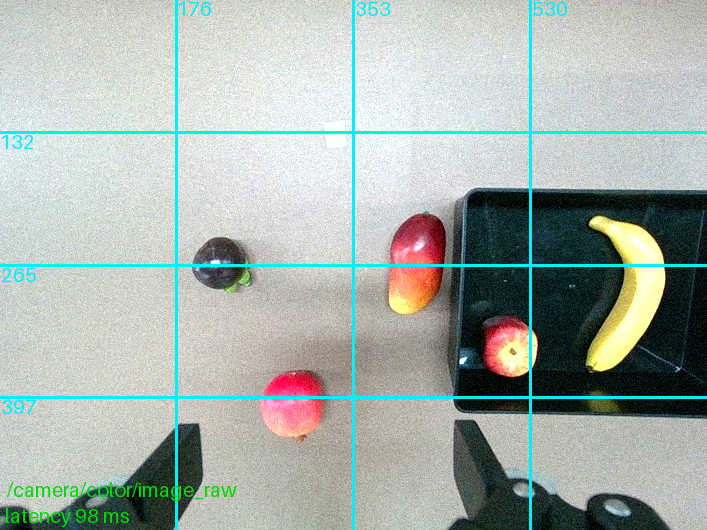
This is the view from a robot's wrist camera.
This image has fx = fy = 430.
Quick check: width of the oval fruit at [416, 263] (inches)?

2.4in.

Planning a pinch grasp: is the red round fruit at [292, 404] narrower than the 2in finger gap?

No.

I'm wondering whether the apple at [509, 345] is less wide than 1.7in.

No.

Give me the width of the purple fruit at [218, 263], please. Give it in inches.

2.5in.

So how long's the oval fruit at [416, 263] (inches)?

4.6in.

